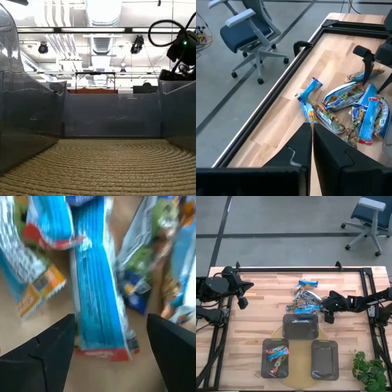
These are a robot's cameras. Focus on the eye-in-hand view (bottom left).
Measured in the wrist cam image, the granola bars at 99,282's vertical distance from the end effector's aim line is 2.5 cm up.
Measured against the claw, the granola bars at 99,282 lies left.
